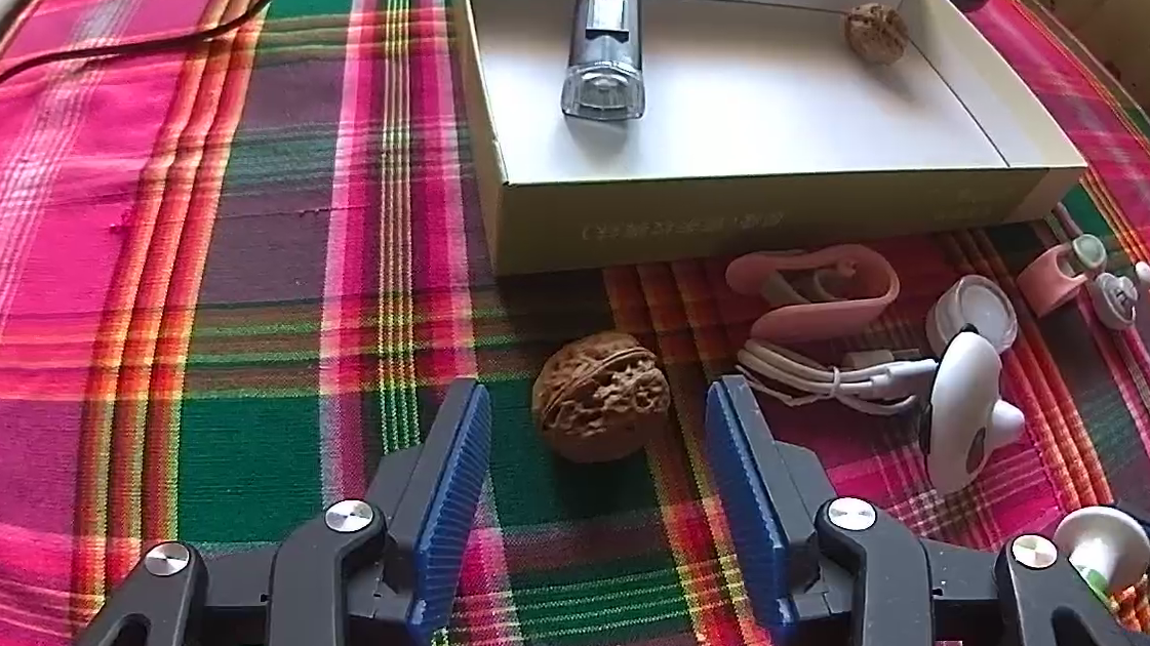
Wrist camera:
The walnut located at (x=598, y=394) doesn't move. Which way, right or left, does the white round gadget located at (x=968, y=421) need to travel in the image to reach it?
left
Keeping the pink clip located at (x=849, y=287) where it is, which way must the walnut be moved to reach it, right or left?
right
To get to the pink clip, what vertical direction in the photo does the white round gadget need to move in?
up
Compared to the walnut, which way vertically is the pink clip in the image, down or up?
up
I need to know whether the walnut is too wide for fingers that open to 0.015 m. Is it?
yes
